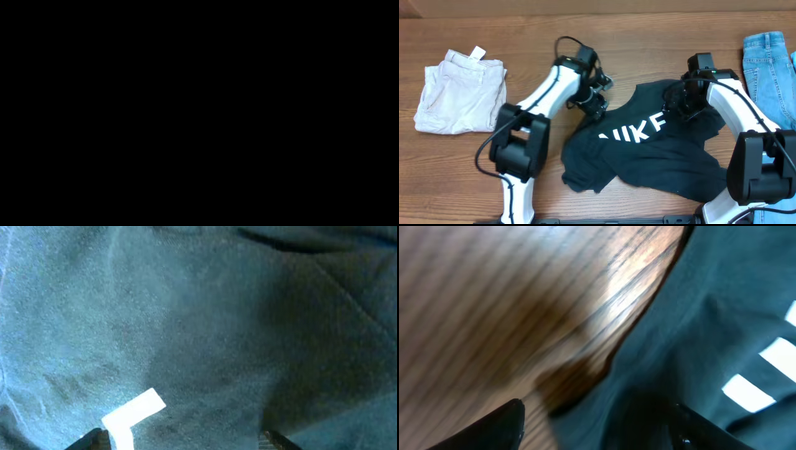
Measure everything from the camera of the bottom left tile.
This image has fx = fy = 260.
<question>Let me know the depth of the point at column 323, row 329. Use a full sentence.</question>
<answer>The estimated depth of the point at column 323, row 329 from the camera is 0.098 m.</answer>
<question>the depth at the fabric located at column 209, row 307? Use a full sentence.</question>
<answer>In this image, the depth of the fabric located at column 209, row 307 is roughly 0.108 m.</answer>
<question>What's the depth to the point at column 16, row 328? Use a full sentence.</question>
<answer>The distance between the lens and the point at column 16, row 328 is 0.141 m.</answer>
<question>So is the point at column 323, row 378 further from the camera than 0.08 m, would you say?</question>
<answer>Yes.</answer>
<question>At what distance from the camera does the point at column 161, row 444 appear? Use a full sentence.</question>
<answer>The distance between the lens and the point at column 161, row 444 is 0.127 m.</answer>
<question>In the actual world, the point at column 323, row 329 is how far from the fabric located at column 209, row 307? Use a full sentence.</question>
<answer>distance from the point at column 323, row 329 to the fabric located at column 209, row 307 is roughly 0.043 m</answer>
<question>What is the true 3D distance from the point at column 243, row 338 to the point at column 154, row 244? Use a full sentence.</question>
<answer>The vector from the point at column 243, row 338 to the point at column 154, row 244 has a length of 0.052 m.</answer>
